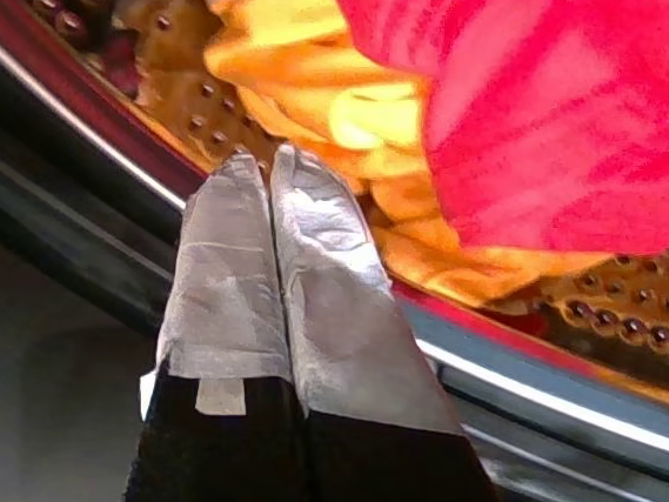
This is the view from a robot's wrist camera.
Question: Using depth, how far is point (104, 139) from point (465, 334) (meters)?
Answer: 0.122 m

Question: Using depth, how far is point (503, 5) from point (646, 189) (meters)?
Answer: 0.075 m

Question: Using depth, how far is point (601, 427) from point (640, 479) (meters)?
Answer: 0.016 m

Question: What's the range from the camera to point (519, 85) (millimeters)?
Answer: 222 mm

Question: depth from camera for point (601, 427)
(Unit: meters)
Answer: 0.232 m

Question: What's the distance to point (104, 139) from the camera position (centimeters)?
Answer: 17.2 cm

